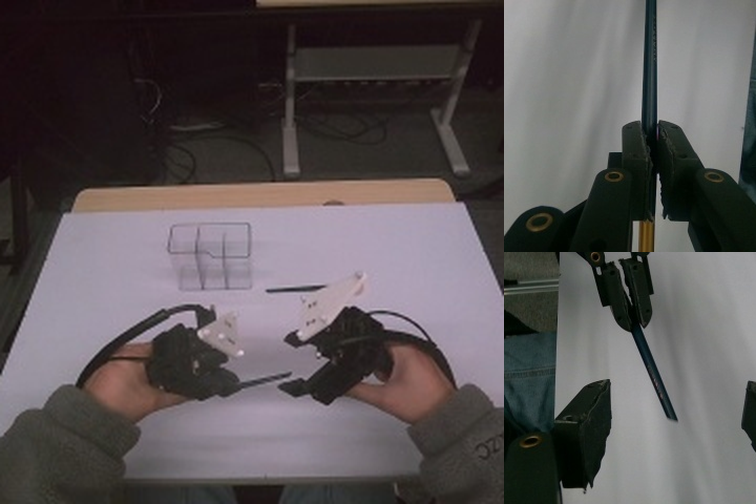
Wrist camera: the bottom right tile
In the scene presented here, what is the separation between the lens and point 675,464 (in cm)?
19.7

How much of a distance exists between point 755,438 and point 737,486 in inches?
4.95

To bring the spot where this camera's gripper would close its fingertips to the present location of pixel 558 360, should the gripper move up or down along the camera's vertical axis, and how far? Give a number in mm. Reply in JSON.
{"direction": "up", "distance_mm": 25}

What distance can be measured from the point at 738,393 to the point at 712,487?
0.305 ft

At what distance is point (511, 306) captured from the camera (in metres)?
1.118

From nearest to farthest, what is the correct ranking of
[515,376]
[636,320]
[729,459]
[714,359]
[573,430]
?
[573,430] < [636,320] < [729,459] < [714,359] < [515,376]

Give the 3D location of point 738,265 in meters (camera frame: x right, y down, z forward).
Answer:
(0.148, -0.155, 0.296)

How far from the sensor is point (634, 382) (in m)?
0.234

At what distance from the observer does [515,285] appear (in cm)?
116.9

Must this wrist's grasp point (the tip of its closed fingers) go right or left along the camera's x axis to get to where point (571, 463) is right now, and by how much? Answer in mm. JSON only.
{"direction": "left", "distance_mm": 40}

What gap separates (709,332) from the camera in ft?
0.830

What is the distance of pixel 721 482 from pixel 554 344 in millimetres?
291

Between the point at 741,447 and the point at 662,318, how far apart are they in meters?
0.163

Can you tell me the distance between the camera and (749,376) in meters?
0.225

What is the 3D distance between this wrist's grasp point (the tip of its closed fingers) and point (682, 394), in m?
0.118

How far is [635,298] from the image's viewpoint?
140 mm

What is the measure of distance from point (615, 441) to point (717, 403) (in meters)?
0.104

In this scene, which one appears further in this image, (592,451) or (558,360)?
(558,360)

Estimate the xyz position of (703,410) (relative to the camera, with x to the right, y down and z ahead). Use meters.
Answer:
(0.071, 0.031, 0.215)

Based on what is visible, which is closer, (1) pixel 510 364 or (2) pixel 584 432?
(2) pixel 584 432

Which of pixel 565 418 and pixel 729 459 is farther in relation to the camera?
pixel 729 459

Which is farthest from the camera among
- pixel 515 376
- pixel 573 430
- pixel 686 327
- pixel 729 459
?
pixel 515 376

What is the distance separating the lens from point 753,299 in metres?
0.268

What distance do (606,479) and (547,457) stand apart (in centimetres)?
14.8

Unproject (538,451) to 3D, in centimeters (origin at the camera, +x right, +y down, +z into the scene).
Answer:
(-2.5, 2.0, 6.7)

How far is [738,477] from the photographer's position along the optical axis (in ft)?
0.612

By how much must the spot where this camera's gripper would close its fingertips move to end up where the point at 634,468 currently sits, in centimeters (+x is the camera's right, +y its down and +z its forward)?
(-1.7, 7.2, 8.8)
